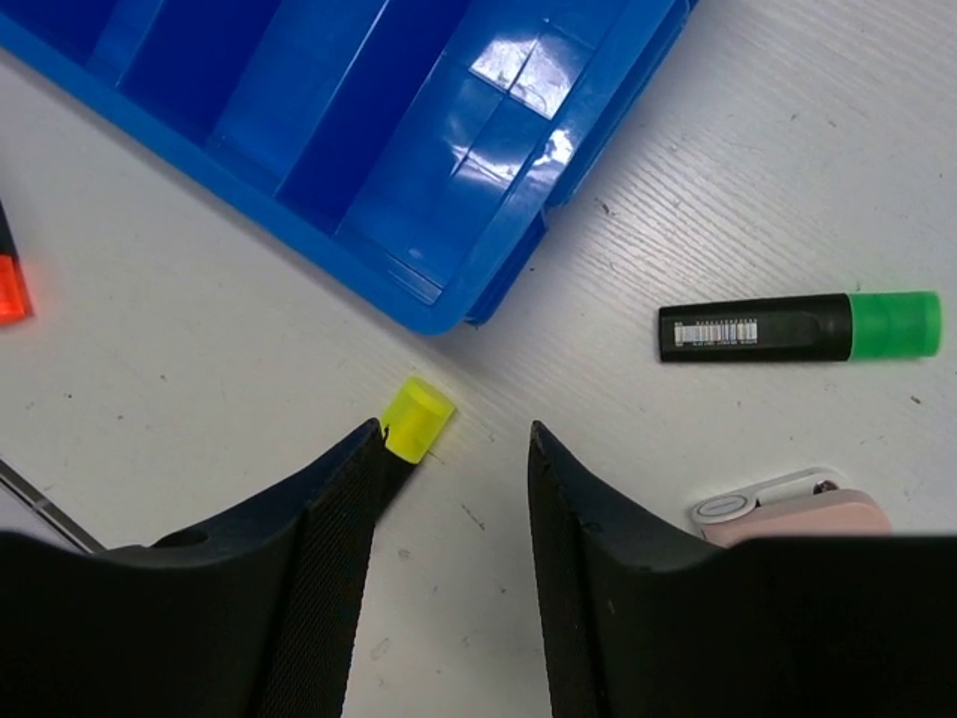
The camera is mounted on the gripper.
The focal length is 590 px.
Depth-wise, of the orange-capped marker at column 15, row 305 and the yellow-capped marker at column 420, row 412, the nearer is the yellow-capped marker.
